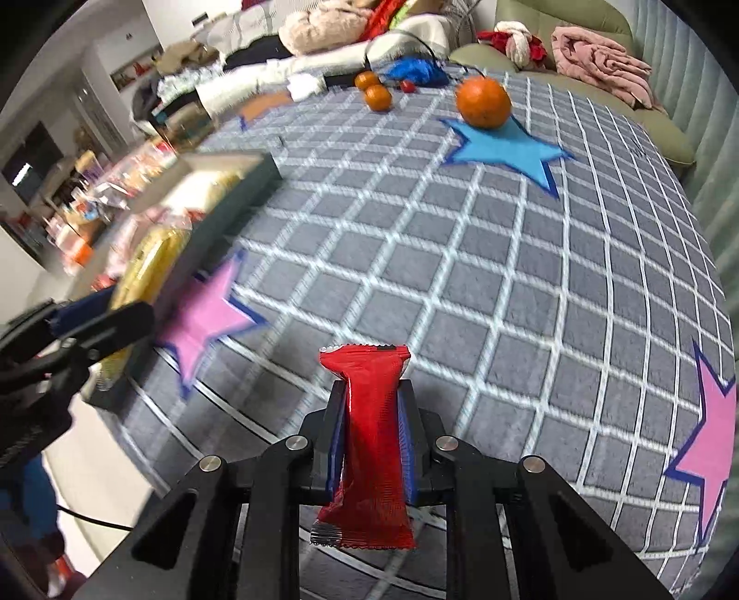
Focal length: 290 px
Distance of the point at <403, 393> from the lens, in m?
Depth: 0.105 meters.

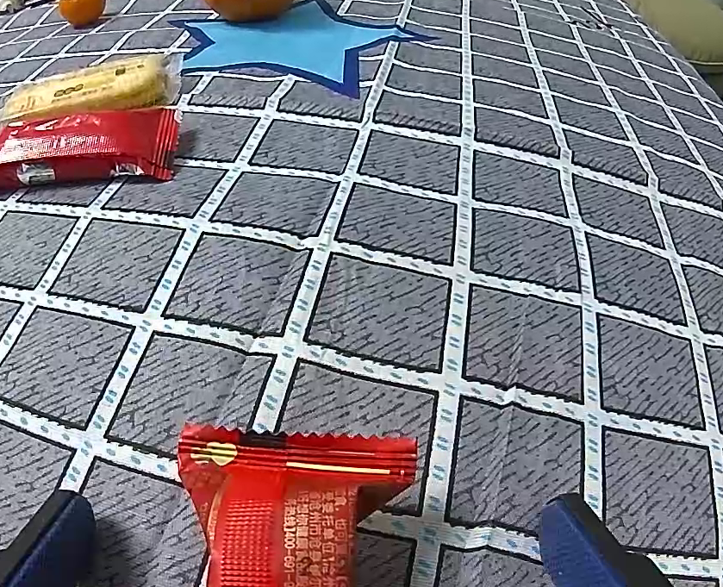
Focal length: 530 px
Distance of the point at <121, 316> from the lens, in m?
Depth: 0.142 meters.

